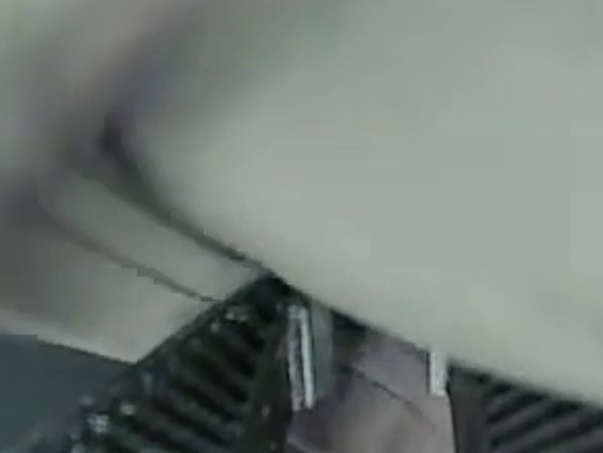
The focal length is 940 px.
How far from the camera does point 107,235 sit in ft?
0.536

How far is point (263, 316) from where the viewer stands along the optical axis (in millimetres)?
145

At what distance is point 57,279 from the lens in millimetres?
167

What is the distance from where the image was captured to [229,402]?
4.94 inches

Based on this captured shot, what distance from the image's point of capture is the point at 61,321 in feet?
0.555

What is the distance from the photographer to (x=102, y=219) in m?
0.162

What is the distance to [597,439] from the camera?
11.4cm

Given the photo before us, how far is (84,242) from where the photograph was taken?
16.4cm

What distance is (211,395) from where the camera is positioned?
0.126 m
